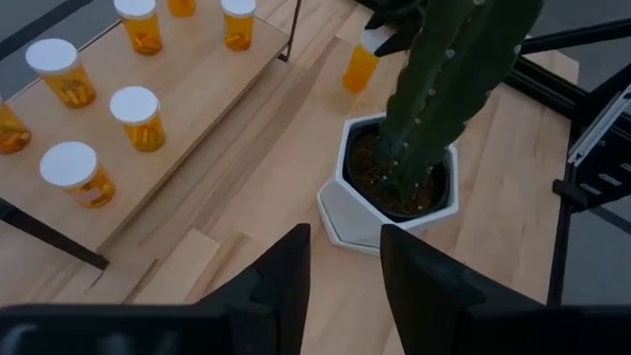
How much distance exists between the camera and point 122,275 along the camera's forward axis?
37.4 centimetres

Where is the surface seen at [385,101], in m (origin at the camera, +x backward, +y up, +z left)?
(-0.573, 0.129, -0.118)

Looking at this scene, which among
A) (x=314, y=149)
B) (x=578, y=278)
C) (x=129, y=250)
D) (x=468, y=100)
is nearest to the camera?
(x=468, y=100)

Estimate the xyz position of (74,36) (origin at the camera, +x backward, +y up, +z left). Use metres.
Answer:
(-1.541, 0.639, 1.089)

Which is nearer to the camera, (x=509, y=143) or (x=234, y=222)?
(x=234, y=222)

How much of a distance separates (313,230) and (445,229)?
0.20 meters

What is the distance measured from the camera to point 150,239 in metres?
0.40

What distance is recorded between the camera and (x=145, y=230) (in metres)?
0.40

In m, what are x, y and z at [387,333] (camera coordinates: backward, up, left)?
(-0.406, -0.190, -0.088)

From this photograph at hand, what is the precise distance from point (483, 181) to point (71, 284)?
0.57 metres

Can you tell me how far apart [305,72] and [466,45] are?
1.273ft

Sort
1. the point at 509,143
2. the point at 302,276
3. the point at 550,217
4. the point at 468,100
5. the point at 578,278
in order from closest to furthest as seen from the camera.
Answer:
the point at 302,276 < the point at 468,100 < the point at 550,217 < the point at 509,143 < the point at 578,278

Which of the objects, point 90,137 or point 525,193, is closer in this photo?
point 90,137

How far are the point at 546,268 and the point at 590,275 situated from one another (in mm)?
1430

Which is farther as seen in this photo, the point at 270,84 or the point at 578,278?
the point at 578,278

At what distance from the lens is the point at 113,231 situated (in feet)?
1.16

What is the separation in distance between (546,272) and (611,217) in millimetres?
1730

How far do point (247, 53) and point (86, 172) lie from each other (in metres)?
0.28

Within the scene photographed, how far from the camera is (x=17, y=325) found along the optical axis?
3.3 cm

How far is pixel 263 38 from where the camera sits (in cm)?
51.4

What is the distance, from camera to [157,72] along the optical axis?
451mm

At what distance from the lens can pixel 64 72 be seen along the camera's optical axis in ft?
1.16

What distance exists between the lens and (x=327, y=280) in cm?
41.8
